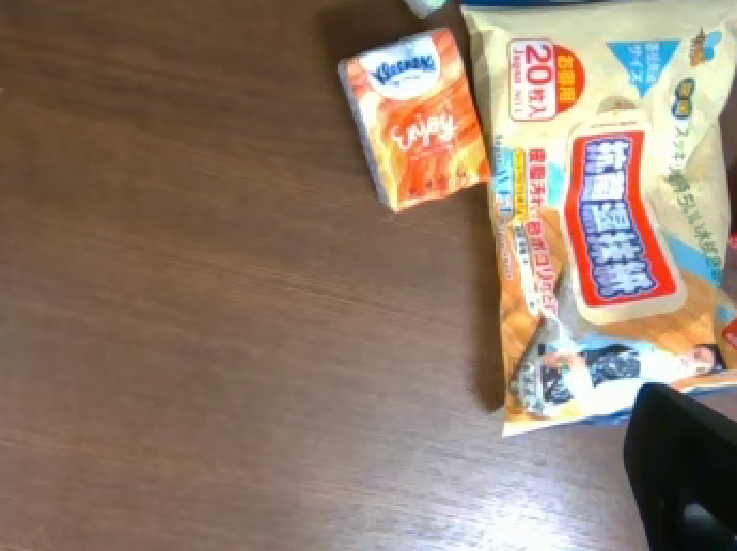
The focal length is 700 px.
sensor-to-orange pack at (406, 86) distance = 31.1 cm.
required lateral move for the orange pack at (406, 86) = Right.
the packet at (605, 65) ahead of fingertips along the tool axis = 24.0 cm.
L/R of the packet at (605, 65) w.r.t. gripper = Right.
